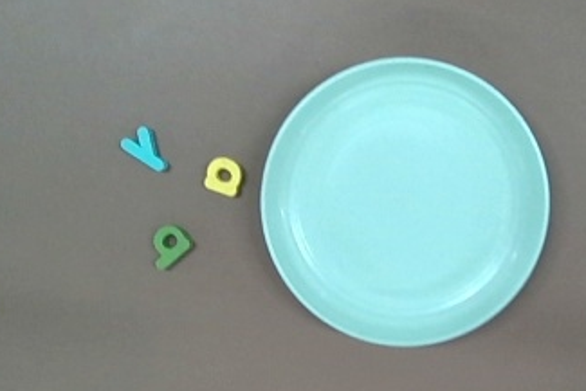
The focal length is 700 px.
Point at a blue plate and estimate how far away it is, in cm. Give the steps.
Pixel: (408, 193)
Edges: (262, 201), (549, 201)
Span in the image = 549 - 262 = 287 px
Physical span ≈ 19.7 cm
Distance = focal length * physical span / span in the image = 700 * 19.7 / 287 = 48.0 cm
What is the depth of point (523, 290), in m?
0.513
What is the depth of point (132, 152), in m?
0.501
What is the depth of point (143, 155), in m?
0.501
